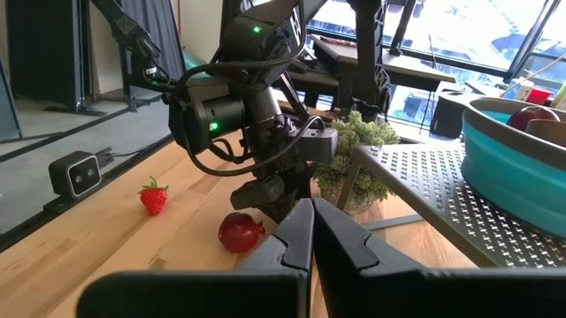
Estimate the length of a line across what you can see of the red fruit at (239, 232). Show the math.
Physical size ~ 4.4 cm
Edge pixels: (227, 248), (251, 217)
Size in the image = sqrt((251 - 227)**2 + (248 - 217)**2) = 39 px
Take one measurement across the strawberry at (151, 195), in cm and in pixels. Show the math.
Physical size ~ 3.3 cm
Edge pixels: (141, 190), (164, 203)
Size in the image = sqrt((164 - 141)**2 + (203 - 190)**2) = 26 px
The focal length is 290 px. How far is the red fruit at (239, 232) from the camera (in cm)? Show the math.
Depth = focal length * physical size / size in the image = 290 * 4.4 / 39 = 32.7 cm
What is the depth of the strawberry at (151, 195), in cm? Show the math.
Depth = focal length * physical size / size in the image = 290 * 3.3 / 26 = 36.8 cm
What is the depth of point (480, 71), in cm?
317.8
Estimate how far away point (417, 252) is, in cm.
39.7
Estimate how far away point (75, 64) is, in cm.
234.6
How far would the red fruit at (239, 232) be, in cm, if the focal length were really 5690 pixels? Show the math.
Depth = focal length * physical size / size in the image = 5690 * 4.4 / 39 = 641.9 cm
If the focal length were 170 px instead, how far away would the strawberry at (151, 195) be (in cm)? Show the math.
Depth = focal length * physical size / size in the image = 170 * 3.3 / 26 = 21.6 cm
